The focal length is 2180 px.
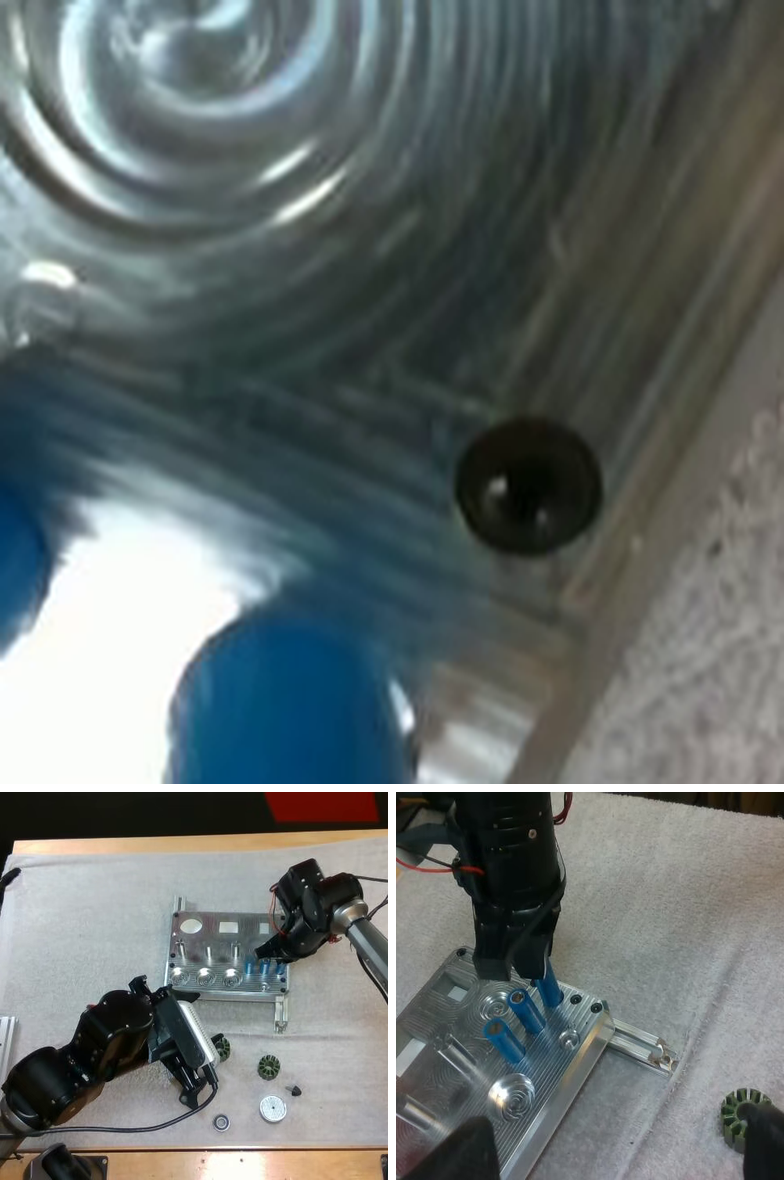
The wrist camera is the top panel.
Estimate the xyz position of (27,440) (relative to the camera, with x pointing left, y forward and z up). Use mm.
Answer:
(27, 162, -4)

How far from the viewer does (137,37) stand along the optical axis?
156mm

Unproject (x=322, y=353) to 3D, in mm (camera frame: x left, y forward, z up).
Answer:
(5, 159, 3)

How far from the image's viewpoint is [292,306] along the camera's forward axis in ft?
0.52

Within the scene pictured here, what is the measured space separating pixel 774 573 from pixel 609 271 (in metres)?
0.07

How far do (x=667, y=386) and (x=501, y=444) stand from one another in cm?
1.2

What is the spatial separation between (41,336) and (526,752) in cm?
4.8

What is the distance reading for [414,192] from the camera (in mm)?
157

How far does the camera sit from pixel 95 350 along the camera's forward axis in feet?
0.53

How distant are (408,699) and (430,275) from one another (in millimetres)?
32

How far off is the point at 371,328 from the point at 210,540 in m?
0.02

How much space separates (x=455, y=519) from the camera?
161 millimetres

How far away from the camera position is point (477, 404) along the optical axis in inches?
6.29

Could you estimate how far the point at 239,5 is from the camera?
6.09 inches

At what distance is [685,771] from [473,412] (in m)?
0.08

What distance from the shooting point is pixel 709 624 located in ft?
0.73

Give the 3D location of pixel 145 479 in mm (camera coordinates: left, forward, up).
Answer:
(18, 162, -7)

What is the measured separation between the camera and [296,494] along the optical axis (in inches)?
6.36
